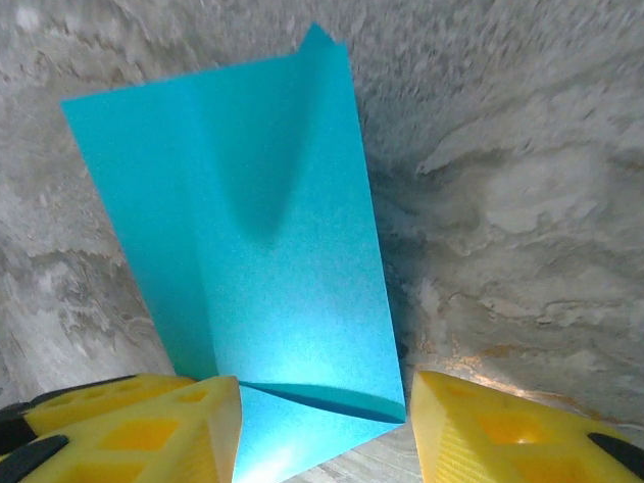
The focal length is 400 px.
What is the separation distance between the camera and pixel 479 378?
102 mm

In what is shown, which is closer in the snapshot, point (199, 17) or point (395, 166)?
point (395, 166)

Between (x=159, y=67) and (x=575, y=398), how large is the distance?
17.2 centimetres

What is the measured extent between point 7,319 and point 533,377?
1.782ft

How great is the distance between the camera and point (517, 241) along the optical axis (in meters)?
0.088

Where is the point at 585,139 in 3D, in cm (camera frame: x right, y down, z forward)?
(5.0, -2.0, 7.6)

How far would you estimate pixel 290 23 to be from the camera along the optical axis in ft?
0.366

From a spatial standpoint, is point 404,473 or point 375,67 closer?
point 375,67

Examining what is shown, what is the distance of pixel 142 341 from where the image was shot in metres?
0.228

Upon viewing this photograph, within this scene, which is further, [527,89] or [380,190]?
[380,190]

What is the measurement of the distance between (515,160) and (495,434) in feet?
0.179

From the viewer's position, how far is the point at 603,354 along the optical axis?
82mm

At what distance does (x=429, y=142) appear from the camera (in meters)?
0.095

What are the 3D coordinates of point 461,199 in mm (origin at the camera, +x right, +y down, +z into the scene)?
(33, -10, 93)

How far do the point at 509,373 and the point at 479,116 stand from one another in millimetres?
61

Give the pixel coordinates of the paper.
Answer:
(271,232)

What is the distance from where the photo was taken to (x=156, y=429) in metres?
0.072

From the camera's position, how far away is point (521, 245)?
88mm
